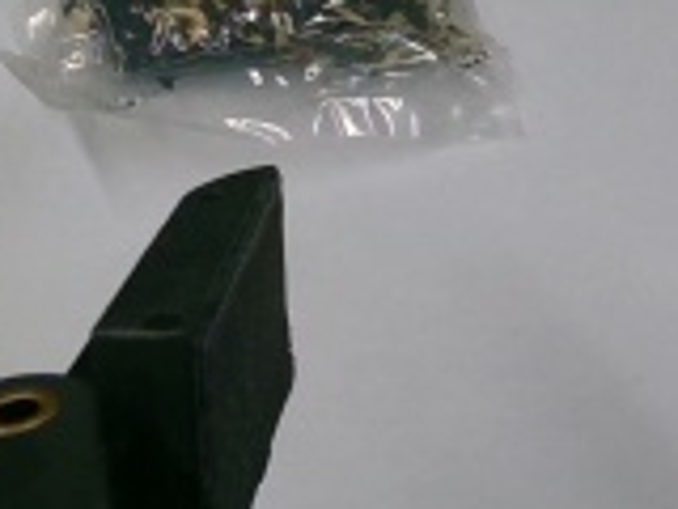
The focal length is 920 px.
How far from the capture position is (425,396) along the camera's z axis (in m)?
0.277

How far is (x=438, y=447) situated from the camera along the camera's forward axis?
0.267 metres

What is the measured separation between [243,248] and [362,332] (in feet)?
0.694

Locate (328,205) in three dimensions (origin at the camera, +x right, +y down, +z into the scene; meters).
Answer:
(-0.003, -0.017, 0.326)

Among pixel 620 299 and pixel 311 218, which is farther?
pixel 311 218

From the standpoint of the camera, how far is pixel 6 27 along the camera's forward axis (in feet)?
1.290

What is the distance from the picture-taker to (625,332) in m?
0.289

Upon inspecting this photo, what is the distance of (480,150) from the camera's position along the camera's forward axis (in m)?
0.341

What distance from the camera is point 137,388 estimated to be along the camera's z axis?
0.071m

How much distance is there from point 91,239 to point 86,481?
267mm

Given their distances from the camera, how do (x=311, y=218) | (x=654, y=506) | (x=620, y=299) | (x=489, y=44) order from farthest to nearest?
(x=489, y=44) → (x=311, y=218) → (x=620, y=299) → (x=654, y=506)

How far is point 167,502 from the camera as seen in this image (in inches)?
2.92

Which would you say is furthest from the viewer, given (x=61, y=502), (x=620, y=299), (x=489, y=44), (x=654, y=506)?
(x=489, y=44)

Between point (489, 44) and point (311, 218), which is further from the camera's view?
point (489, 44)

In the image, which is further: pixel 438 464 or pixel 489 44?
pixel 489 44

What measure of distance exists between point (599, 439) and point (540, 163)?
0.112m

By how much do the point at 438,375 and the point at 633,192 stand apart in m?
0.106

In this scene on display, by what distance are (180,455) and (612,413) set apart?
222 mm

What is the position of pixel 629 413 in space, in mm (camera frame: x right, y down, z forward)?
(86, 47, 271)

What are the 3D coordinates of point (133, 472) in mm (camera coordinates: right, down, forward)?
(-15, 16, 74)

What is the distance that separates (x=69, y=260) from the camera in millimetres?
313

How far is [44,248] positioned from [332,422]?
4.60 inches

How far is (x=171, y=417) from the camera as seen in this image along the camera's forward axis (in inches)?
2.82
